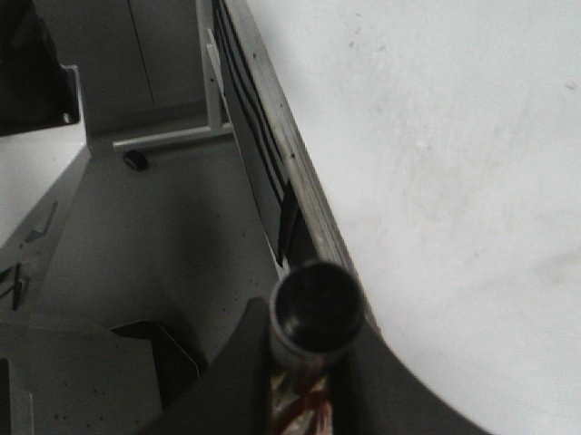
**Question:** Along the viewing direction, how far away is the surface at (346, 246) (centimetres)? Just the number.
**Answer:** 28.1

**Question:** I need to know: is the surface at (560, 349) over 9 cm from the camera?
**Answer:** yes

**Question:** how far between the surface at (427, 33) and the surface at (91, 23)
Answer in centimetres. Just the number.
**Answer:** 93.8

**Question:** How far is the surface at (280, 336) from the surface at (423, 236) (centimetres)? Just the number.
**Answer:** 19.0

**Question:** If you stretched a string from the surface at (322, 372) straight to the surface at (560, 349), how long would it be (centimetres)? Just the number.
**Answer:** 16.3

